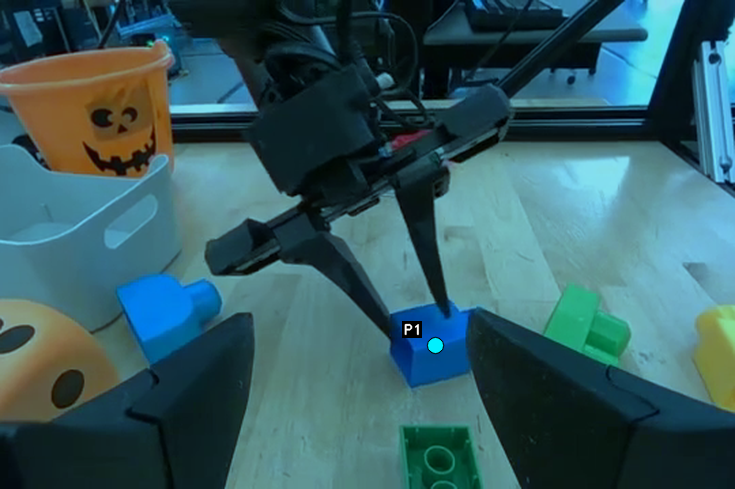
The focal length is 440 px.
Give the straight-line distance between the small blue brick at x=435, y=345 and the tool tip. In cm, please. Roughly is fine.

Around 14 centimeters to the small blue brick at x=435, y=345.

